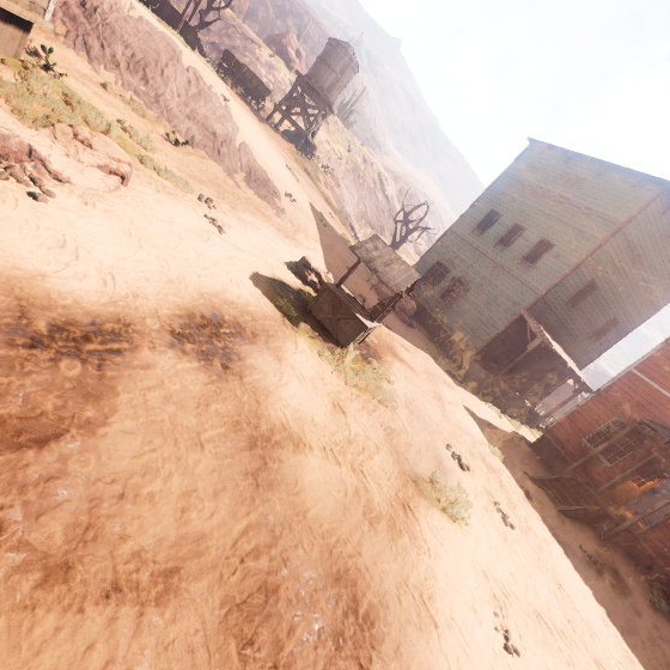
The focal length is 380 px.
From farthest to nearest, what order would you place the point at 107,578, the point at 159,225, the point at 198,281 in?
the point at 159,225 > the point at 198,281 > the point at 107,578

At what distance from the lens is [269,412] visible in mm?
4951

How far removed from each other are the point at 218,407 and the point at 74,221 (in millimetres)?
3262

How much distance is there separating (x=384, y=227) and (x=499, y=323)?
93.9 ft

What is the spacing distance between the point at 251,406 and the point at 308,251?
1047cm

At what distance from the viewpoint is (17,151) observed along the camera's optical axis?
194 inches

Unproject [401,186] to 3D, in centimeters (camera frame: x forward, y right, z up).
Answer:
(6348, 1051, 2384)

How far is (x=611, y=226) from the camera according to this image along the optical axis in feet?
56.5

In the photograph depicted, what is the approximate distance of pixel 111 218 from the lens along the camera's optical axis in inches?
231

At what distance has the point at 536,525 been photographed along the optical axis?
9152 millimetres

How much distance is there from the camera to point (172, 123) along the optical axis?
43.7ft

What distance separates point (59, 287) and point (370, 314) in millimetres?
7033

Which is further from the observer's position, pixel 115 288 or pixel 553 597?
pixel 553 597

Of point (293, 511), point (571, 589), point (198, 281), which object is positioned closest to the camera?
point (293, 511)

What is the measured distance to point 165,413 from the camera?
3662 mm

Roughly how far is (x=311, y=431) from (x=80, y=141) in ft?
21.0

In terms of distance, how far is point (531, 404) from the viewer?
23697 millimetres

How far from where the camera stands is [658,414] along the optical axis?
14.2 metres

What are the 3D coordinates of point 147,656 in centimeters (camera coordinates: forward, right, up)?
(212, -111, -190)

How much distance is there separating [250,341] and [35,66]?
8448 mm

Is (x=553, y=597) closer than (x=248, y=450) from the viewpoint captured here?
No

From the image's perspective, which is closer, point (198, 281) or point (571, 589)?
point (198, 281)

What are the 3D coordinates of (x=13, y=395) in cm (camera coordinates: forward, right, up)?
(273, -241, -45)
